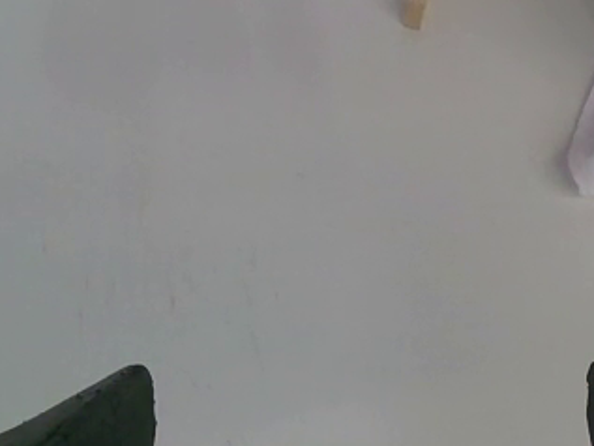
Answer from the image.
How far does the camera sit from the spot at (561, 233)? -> approx. 16.5 inches
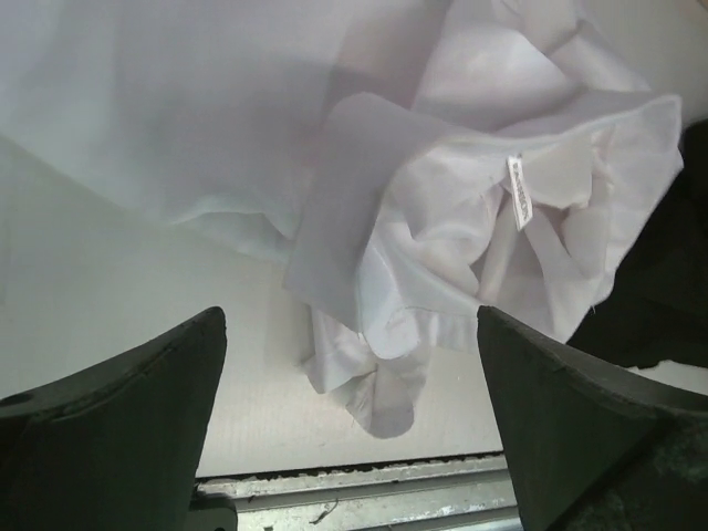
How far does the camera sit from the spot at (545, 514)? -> approx. 3.9 inches
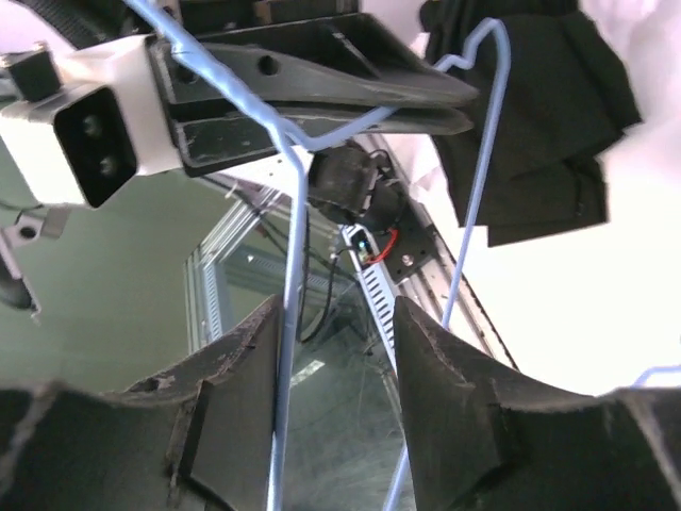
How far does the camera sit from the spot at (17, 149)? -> approx. 6.0 inches
